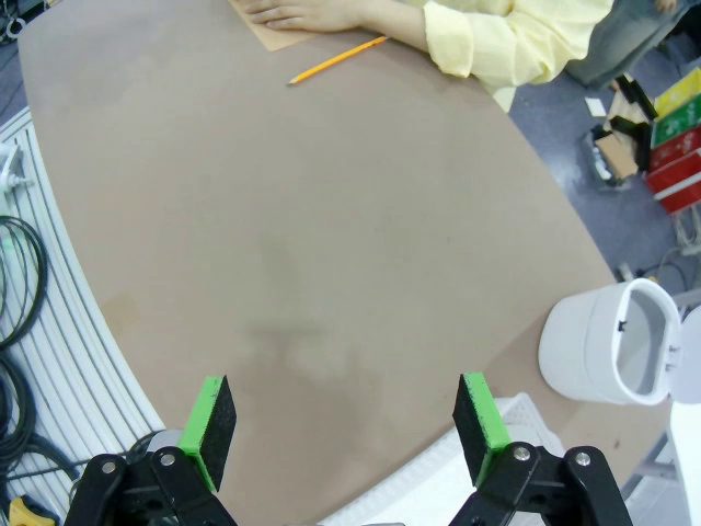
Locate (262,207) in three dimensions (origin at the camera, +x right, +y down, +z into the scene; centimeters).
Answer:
(-9.9, -7.3, 43.8)

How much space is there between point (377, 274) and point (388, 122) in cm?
20.1

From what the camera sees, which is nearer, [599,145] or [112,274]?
[112,274]

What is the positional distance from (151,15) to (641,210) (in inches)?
86.20

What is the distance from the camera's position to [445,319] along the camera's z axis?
1.467ft

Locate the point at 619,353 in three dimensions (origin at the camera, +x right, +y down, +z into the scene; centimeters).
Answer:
(35.9, 10.8, 43.9)

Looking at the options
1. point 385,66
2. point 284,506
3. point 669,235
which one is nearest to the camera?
point 284,506

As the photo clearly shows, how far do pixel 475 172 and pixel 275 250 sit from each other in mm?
276

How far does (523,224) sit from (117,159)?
526 mm

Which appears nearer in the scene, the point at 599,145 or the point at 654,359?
the point at 654,359

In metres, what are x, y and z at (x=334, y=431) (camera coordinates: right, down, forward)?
(-0.017, 0.169, 0.403)

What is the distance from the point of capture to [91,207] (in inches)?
15.91

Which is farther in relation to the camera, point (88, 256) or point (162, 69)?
point (162, 69)

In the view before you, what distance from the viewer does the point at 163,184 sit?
1.392ft

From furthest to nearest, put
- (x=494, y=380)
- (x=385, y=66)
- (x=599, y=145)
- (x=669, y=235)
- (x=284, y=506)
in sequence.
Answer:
(x=669, y=235)
(x=599, y=145)
(x=385, y=66)
(x=494, y=380)
(x=284, y=506)

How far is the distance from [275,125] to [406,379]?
13.30 inches

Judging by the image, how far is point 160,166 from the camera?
1.404 ft

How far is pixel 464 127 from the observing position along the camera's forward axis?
1.659 ft

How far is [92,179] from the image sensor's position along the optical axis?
0.410 meters

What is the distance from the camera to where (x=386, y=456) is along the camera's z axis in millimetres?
406

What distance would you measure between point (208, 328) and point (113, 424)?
26.9cm

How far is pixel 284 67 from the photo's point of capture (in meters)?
0.480

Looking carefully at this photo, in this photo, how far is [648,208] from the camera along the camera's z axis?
168.8 centimetres
